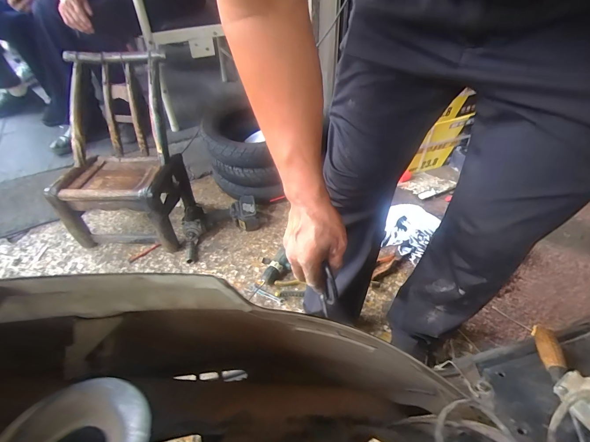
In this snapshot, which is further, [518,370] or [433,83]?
[518,370]

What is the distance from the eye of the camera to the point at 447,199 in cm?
113.9

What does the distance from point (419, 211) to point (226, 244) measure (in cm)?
62.6

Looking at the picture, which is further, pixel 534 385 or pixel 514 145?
pixel 534 385

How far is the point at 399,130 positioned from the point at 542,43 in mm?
183

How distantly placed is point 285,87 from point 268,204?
0.83 m

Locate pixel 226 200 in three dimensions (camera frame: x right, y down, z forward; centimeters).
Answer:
(-25.2, -7.4, 117.9)

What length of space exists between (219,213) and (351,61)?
0.78m

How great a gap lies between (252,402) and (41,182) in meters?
1.25

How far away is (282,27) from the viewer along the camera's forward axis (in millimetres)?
324

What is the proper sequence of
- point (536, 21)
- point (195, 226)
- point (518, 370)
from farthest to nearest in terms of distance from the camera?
point (195, 226) > point (518, 370) > point (536, 21)

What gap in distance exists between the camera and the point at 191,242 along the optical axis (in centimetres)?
104.0

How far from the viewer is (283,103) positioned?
348 millimetres

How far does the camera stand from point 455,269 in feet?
1.62

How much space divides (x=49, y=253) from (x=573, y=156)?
1303mm

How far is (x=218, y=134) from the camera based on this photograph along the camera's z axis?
1.10m

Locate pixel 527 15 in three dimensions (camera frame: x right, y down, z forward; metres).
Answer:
(0.227, -0.200, 0.312)

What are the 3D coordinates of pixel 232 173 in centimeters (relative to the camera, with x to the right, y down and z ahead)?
(-21.4, -16.2, 109.7)

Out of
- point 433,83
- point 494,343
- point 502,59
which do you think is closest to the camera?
point 502,59

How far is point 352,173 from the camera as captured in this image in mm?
501

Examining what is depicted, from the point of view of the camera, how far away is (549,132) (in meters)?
0.35

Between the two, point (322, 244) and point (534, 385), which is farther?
point (534, 385)

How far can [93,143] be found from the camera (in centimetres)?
109.6
